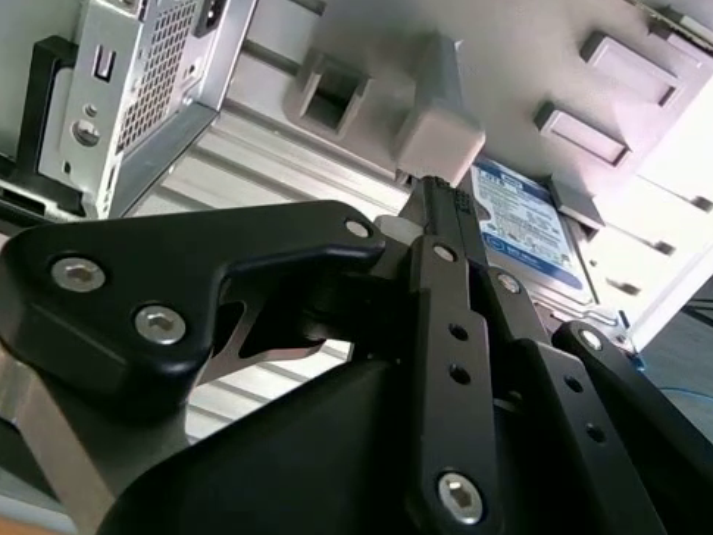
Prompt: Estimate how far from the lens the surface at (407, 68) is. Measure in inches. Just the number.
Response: 13.4

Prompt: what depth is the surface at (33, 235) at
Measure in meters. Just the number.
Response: 0.079

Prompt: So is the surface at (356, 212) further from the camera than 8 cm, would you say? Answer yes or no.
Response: yes

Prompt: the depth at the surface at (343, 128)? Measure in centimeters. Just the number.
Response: 32.4

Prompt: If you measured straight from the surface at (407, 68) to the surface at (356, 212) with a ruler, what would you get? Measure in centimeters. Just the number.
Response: 24.5

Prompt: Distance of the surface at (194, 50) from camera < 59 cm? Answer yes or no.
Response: yes

